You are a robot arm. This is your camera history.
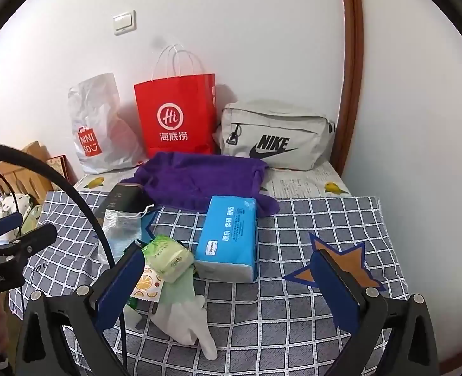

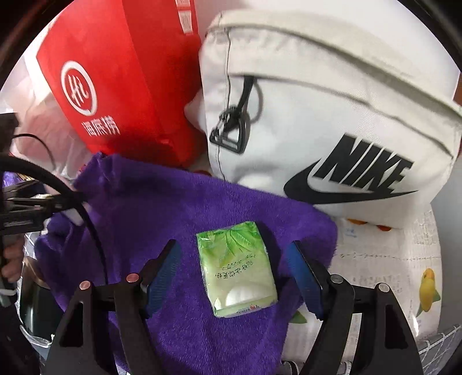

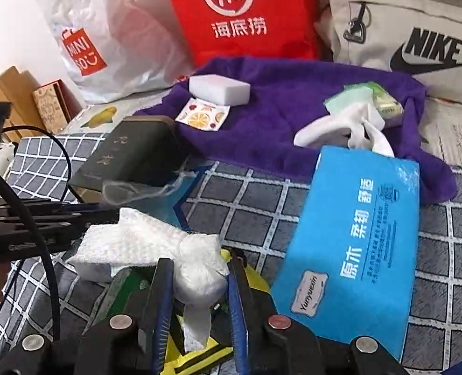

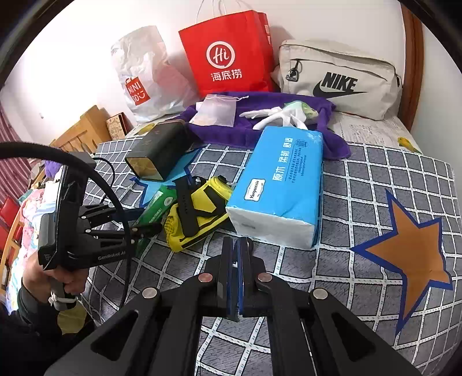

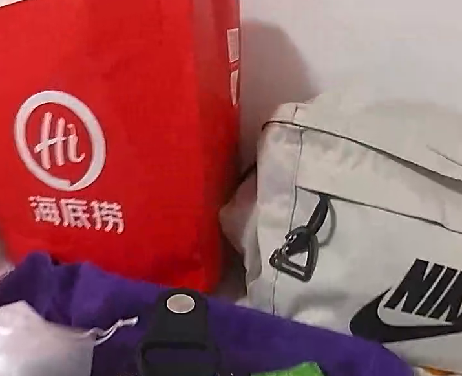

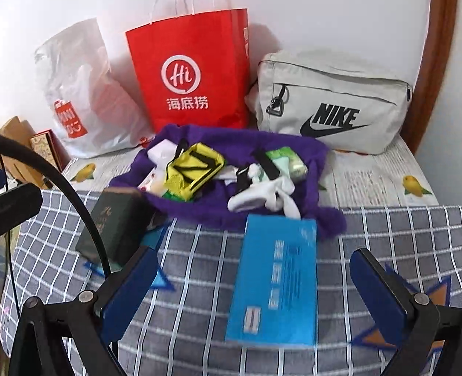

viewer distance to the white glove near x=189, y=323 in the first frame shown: 204 mm
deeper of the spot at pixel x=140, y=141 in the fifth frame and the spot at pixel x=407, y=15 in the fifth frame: the spot at pixel x=407, y=15 in the fifth frame
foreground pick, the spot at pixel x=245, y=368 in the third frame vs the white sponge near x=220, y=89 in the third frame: the spot at pixel x=245, y=368 in the third frame
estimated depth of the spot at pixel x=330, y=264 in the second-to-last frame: 280 mm
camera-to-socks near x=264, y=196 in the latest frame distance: 301 mm
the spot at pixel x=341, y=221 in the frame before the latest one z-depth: 280 mm
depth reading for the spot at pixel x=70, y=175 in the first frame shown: 789 mm
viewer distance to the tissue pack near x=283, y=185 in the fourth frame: 169 mm
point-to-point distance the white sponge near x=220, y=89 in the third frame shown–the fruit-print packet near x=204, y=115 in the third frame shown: 42 mm
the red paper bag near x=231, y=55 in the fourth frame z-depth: 360 mm
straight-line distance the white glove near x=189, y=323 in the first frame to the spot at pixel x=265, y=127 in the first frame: 513 mm
